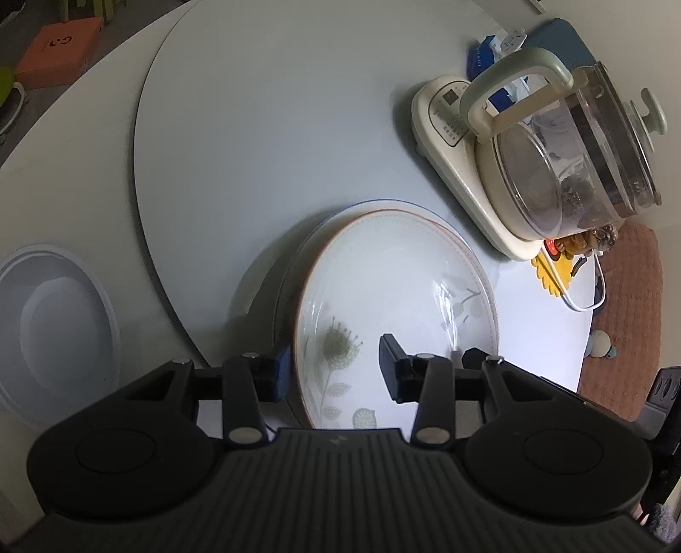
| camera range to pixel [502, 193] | 27.9 centimeters |
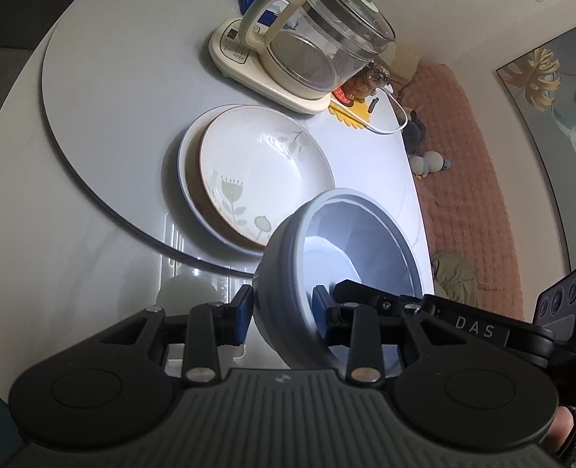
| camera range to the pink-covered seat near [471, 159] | 137.2 centimeters |
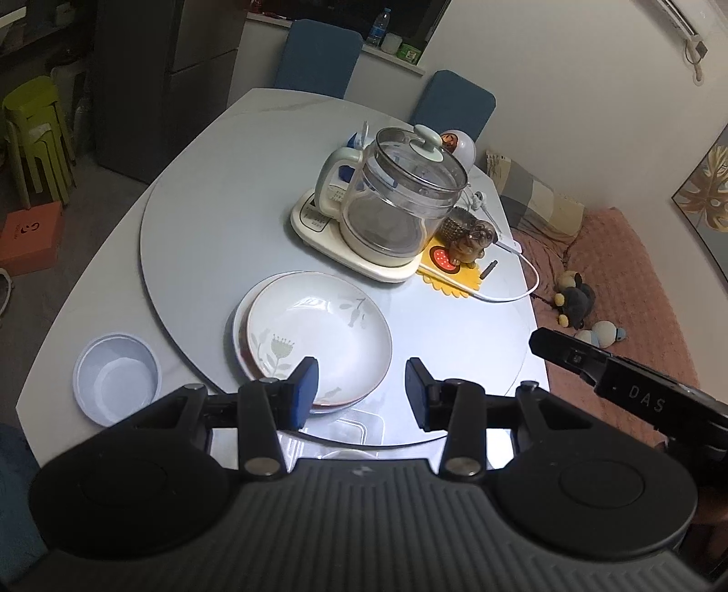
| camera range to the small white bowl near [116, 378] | 33.7 centimeters |
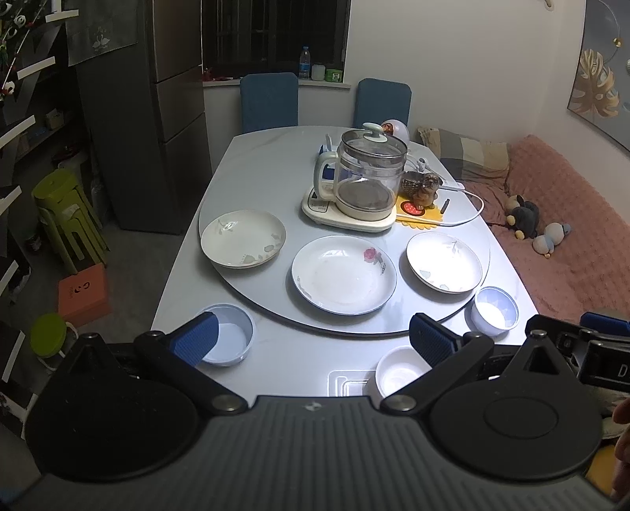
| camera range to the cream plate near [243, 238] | 68.2 centimeters |
